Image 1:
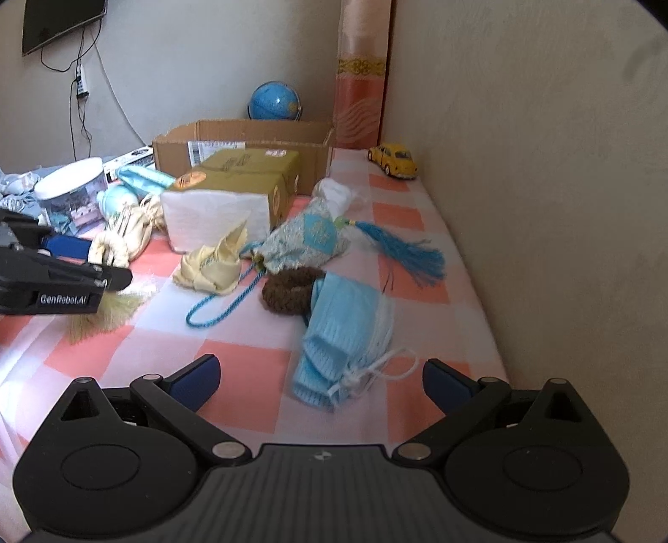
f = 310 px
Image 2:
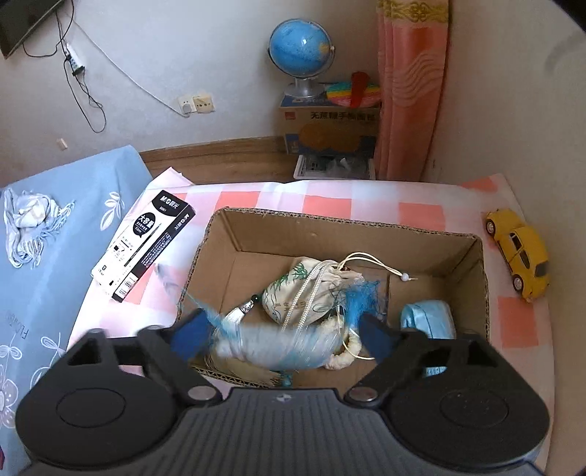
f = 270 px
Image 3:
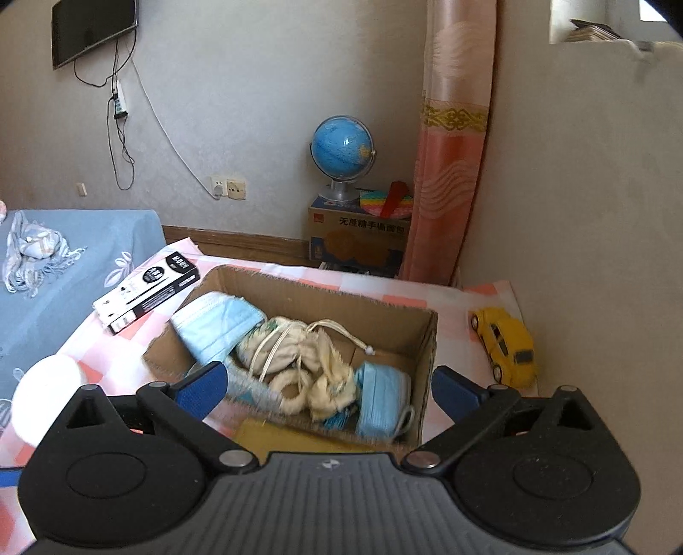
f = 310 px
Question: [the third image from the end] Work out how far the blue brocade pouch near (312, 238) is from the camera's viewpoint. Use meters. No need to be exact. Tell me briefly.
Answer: 0.24 metres.

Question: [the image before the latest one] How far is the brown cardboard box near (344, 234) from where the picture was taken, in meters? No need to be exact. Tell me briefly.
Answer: Depth: 0.22 metres.

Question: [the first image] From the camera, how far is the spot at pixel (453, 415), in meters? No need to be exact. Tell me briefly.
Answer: 0.07 metres or so.

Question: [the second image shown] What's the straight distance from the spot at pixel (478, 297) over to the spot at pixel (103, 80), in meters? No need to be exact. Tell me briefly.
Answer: 1.55 metres

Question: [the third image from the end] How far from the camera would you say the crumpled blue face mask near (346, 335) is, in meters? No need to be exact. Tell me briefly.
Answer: 0.15 metres or so.

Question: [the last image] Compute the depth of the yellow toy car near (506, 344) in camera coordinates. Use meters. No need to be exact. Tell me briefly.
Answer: About 0.29 metres from the camera.

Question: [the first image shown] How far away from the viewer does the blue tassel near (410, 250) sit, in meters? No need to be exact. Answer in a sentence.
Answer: I'd say 0.28 metres.

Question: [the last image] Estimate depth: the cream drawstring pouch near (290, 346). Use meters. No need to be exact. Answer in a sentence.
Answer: I'd say 0.29 metres.

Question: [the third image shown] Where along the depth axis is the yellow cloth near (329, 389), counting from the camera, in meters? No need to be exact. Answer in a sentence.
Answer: Its depth is about 0.25 metres.

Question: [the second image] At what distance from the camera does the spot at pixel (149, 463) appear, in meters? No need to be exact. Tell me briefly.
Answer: Maybe 0.03 metres.

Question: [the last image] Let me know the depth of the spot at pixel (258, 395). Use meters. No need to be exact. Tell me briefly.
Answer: 0.23 metres, roughly.

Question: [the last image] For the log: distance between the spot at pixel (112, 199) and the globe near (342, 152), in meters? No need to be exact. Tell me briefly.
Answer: Close to 1.39 metres.

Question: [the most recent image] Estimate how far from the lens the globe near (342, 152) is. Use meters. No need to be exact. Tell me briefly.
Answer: 0.90 metres from the camera.

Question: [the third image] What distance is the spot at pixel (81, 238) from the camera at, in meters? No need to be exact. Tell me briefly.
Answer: 0.68 metres or so.

